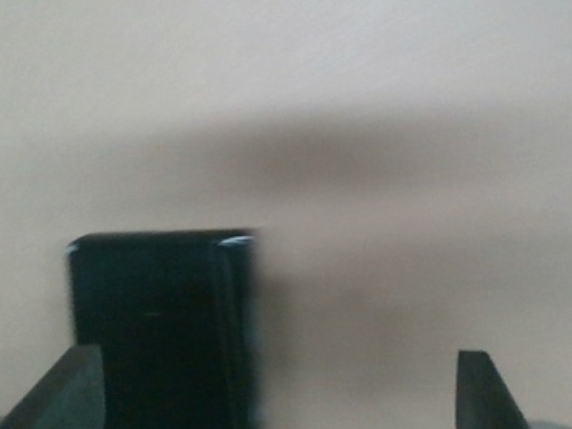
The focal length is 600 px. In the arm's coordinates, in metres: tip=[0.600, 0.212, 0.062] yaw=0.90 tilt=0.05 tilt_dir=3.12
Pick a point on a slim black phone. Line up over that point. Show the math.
Slim black phone: at (163, 299)
Where the gripper would land: (301, 282)
Gap right in the picture ≈ -0.053 m
Gap up in the picture ≈ -0.005 m
Picture right, in the arm's axes = (cos(yaw), sin(yaw)) = (cos(0.90), sin(0.90)) = (0.622, 0.783)
Picture up, in the arm's axes = (-sin(yaw), cos(yaw)) = (-0.783, 0.622)
Move = gap right × picture right + gap up × picture up = -0.053 × (0.622, 0.783) + (-0.005) × (-0.783, 0.622) = (-0.029, -0.045) m
Goal = tip + move = (0.600, 0.212) + (-0.029, -0.045) = (0.571, 0.167) m
Length of the move = √((-0.029)² + (-0.045)²) = 0.054 m
Already lined up (within 0.02 m)? 0.054 ≥ 0.02, so no
